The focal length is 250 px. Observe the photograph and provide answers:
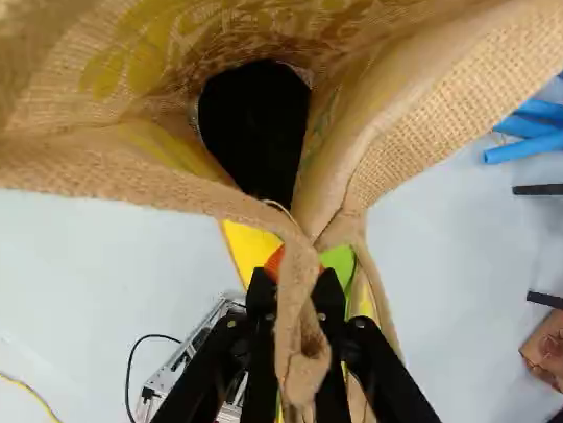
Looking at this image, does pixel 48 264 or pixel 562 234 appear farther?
pixel 48 264

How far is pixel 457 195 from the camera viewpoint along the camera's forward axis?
0.92 m

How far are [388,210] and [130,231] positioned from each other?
40.10 inches

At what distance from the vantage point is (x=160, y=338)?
1050mm

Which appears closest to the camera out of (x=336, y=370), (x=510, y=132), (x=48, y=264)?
(x=336, y=370)

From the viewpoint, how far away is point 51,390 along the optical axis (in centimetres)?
107.6

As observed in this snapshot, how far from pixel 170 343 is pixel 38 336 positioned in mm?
568

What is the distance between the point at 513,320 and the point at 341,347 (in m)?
1.27

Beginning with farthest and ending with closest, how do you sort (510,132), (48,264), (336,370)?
(48,264), (510,132), (336,370)

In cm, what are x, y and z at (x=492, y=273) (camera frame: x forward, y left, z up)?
(92.3, -82.9, -24.2)

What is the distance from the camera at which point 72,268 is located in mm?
1052

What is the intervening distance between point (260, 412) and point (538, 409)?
159.5 cm

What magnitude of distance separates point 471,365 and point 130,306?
141.5 cm

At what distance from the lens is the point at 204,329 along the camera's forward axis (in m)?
0.70

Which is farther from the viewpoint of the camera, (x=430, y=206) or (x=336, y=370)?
(x=430, y=206)

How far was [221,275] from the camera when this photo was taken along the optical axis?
40.31 inches

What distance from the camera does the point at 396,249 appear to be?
3.105ft

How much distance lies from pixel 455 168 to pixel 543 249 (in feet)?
1.57

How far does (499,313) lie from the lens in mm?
930

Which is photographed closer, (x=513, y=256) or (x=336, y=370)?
(x=336, y=370)

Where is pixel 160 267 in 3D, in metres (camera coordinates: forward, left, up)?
(1.031, 0.487, -0.229)

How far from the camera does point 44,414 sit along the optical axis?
1082mm

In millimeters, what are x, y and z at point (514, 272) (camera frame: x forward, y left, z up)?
(916, -916, -238)
